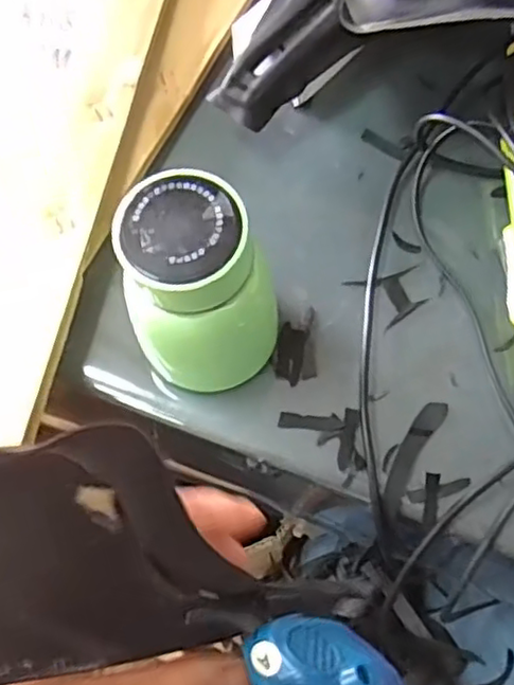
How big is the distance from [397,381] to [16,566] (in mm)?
304

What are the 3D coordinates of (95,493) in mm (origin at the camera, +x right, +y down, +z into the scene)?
(-36, 34, 159)

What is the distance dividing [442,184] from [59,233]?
248 mm

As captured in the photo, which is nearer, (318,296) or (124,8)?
(318,296)

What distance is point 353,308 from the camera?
0.438 m

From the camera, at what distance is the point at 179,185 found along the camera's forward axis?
0.341 m

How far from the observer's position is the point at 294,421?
0.411 meters

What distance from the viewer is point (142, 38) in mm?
502

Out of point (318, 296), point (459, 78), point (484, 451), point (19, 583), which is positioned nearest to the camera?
point (19, 583)

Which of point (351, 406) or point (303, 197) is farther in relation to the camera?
point (303, 197)

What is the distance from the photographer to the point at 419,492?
39.1 cm

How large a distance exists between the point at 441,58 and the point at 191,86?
17.8 cm

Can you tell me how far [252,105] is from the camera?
0.457m

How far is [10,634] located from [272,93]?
1.245ft

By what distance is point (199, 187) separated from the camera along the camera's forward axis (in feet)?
1.113

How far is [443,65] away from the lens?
504mm

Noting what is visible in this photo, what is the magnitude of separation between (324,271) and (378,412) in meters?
0.099

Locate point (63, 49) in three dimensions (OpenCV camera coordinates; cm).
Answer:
(-12.9, -19.6, 49.7)

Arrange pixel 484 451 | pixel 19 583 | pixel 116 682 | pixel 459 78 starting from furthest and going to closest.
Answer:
pixel 459 78 → pixel 484 451 → pixel 116 682 → pixel 19 583

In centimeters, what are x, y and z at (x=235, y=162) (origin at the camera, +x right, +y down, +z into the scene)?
(-1.4, -12.2, 49.2)

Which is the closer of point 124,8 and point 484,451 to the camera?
point 484,451

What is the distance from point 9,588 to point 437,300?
34.3cm

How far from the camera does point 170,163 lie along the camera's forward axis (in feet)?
1.591
